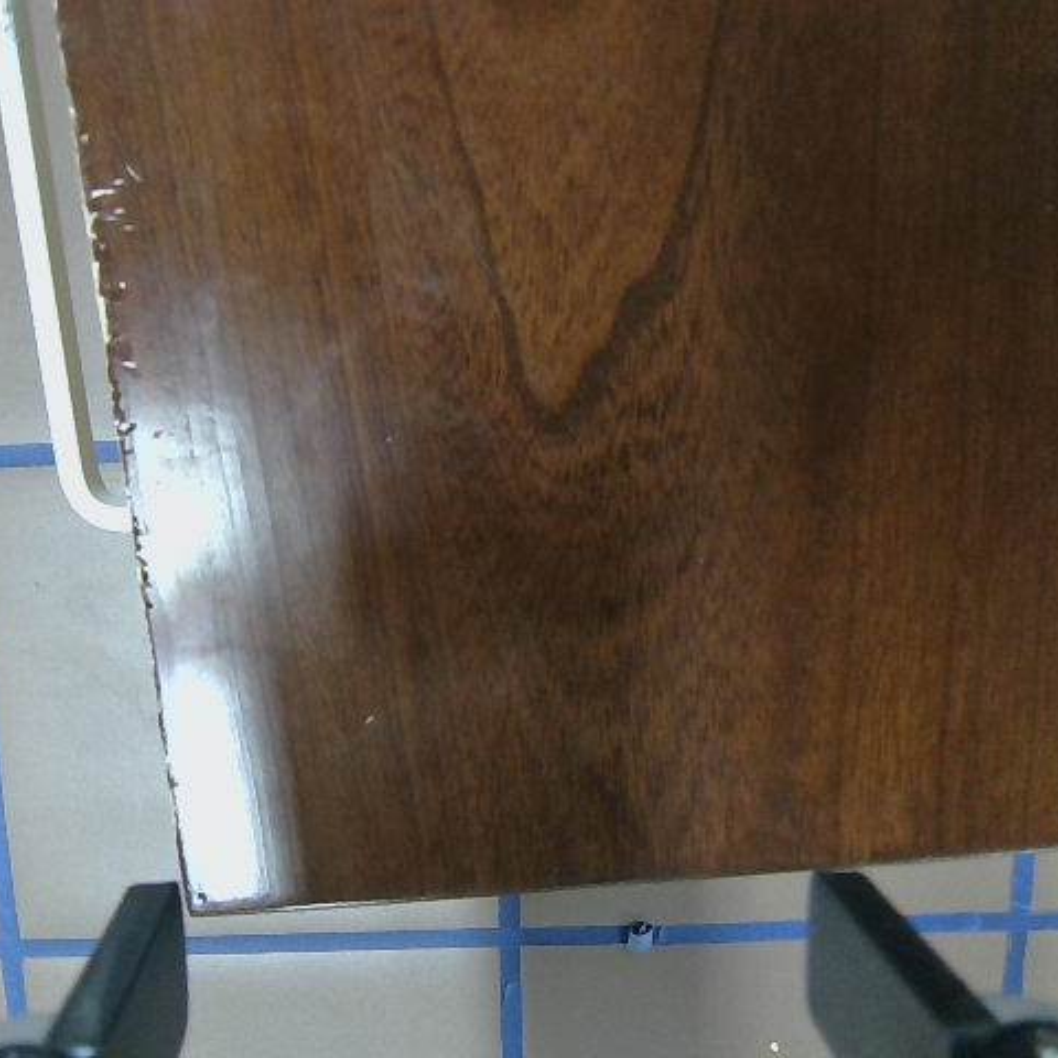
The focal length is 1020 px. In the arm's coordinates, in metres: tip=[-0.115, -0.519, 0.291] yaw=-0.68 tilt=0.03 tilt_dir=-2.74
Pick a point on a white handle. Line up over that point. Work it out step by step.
White handle: pixel (14, 65)
Where the gripper would land: (468, 719)
Error right in the picture ≈ -0.120 m
Error up in the picture ≈ 0.169 m
Picture right, in the arm's axes = (cos(yaw), sin(yaw)) = (cos(-0.68), sin(-0.68)) = (0.778, -0.629)
Picture up, in the arm's axes = (-sin(yaw), cos(yaw)) = (0.629, 0.778)
Move = error right * picture right + error up * picture up = -0.120 * (0.778, -0.629) + 0.169 * (0.629, 0.778) = (0.013, 0.207) m
Goal = tip + move = (-0.115, -0.519) + (0.013, 0.207) = (-0.102, -0.312) m
Length of the move = sqrt(0.013^2 + 0.207^2) = 0.207 m
Lined up to begin with (within 0.02 m)? 0.207 >= 0.02, so no
